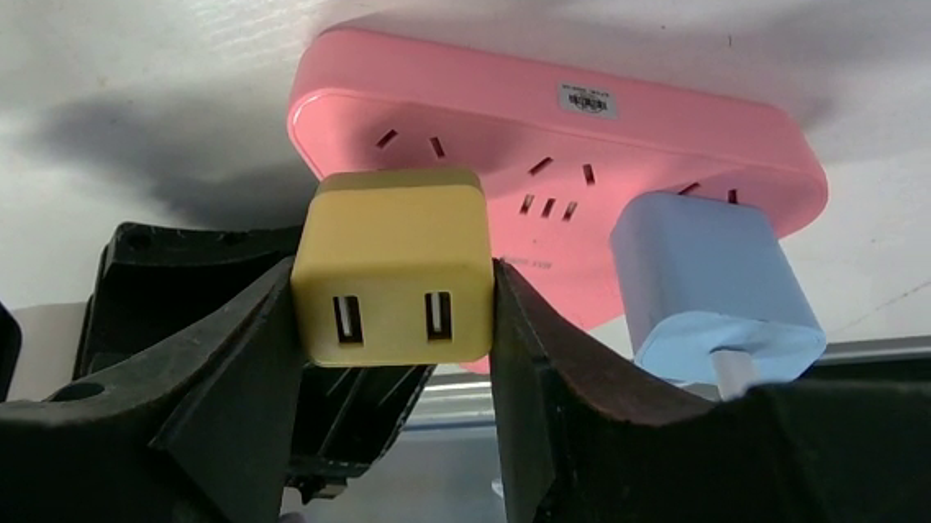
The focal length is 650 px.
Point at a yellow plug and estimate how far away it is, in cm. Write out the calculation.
Location: (390, 258)
Edges: (290, 273), (490, 264)
Size in pixels = √((490 - 290)² + (273 - 264)²) = 200 px
Actual size ≈ 3.9 cm
Depth = focal length × actual size / size in pixels = 650 × 3.9 / 200 = 12.7 cm
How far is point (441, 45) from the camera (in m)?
0.181
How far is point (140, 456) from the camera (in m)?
0.062
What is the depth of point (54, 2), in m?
0.180
